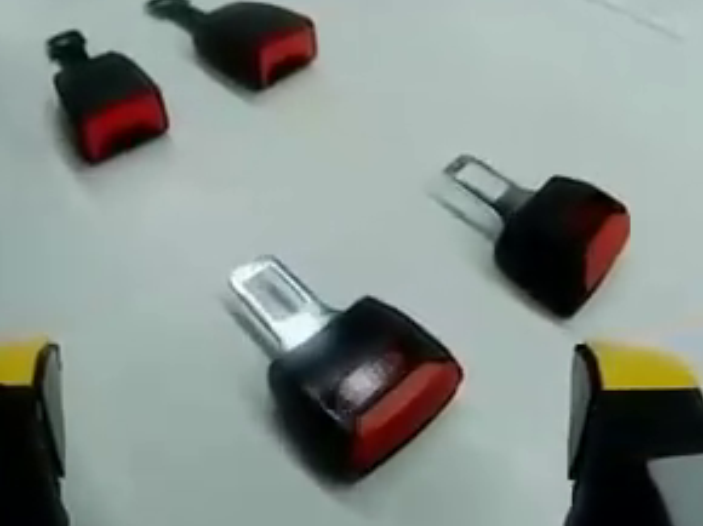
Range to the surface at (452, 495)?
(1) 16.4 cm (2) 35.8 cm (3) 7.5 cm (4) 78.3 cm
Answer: (1)
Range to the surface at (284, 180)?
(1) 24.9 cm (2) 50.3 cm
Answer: (1)
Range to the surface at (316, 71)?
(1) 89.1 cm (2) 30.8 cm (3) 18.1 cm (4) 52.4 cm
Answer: (2)
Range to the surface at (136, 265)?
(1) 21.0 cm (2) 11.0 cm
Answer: (1)
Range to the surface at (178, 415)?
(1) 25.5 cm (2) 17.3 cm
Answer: (2)
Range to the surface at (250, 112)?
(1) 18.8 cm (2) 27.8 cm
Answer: (2)
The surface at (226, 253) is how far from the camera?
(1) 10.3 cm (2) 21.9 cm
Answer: (2)
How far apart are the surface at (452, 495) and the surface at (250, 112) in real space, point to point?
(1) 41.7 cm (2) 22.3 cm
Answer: (2)
